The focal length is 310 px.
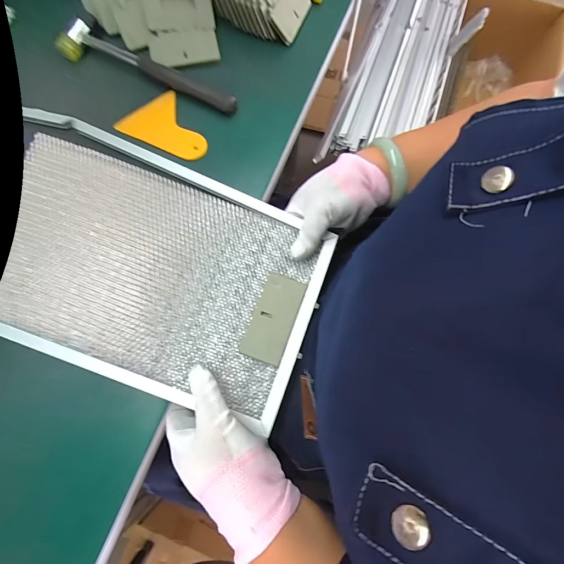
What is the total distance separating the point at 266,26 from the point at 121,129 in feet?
0.750

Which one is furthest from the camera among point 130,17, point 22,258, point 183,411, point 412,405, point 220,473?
point 130,17

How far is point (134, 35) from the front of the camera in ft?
1.298

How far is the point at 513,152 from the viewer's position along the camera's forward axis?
0.162 metres

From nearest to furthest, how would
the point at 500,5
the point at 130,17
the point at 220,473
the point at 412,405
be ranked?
the point at 412,405 → the point at 220,473 → the point at 130,17 → the point at 500,5

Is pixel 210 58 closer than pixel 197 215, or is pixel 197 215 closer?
pixel 197 215

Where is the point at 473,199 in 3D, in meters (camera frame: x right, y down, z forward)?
(0.103, -0.044, 0.166)

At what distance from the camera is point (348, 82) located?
585 millimetres

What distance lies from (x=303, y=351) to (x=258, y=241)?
0.124 metres

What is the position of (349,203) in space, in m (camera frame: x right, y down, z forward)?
(0.065, -0.076, 0.300)

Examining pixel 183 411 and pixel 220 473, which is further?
pixel 183 411

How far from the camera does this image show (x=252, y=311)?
1.021 feet

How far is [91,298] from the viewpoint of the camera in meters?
0.309

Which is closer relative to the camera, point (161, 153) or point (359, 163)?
point (359, 163)

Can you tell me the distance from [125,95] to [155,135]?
0.289 ft

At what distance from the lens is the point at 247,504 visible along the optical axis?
0.211m

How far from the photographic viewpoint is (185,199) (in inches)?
12.89

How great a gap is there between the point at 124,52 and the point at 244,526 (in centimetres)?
51.5

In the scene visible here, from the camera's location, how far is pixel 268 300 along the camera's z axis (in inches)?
12.18

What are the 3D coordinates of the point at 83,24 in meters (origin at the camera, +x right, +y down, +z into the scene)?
(-0.248, -0.322, 0.387)

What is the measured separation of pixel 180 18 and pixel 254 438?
498mm

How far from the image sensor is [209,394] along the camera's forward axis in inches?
10.03

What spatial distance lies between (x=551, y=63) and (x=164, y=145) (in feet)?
3.441
